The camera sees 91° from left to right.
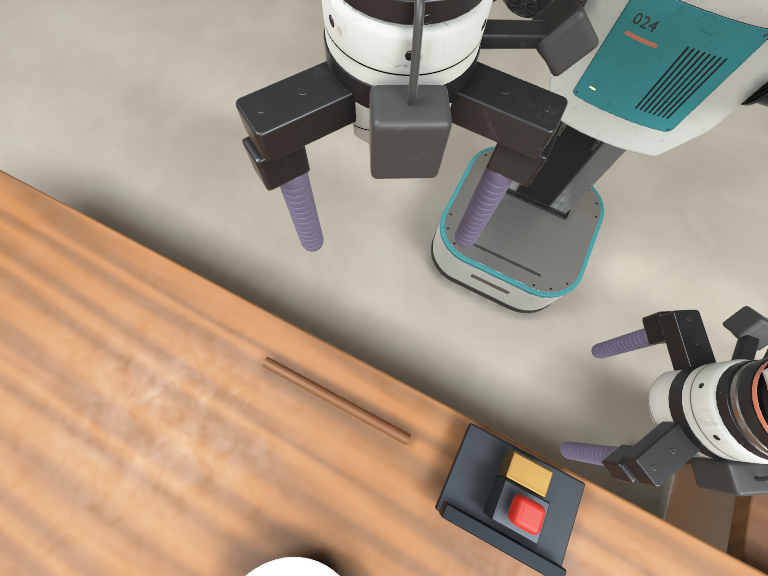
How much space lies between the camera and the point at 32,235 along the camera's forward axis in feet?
2.056

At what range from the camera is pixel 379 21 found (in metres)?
0.133

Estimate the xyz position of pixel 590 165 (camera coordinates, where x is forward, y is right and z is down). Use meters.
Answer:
(1.063, 0.581, -0.344)

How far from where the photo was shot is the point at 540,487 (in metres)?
0.477

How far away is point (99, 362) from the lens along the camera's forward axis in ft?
1.850

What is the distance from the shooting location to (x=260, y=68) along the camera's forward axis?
1.789 meters

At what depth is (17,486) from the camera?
1.662 ft

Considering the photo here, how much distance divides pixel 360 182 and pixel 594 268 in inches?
40.04

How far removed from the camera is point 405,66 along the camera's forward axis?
0.145 m

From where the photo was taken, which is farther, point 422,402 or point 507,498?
point 422,402

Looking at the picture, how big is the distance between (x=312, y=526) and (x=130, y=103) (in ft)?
6.380

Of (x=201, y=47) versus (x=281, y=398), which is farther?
(x=201, y=47)

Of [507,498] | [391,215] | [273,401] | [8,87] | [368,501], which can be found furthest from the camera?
[8,87]

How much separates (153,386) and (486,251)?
3.245 ft

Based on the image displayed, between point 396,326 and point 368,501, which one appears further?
point 396,326

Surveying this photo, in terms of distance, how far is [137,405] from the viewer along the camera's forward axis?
546 millimetres

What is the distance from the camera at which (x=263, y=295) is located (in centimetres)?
142.0

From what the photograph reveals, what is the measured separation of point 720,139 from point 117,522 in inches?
98.87

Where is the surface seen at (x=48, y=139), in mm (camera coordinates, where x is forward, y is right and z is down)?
(1608, -1427, -632)

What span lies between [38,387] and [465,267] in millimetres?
1074

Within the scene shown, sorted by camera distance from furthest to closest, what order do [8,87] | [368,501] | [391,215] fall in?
[8,87] → [391,215] → [368,501]

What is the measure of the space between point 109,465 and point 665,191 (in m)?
2.079

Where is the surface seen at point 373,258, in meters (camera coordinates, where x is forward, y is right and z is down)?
(1.489, -0.041, -0.116)
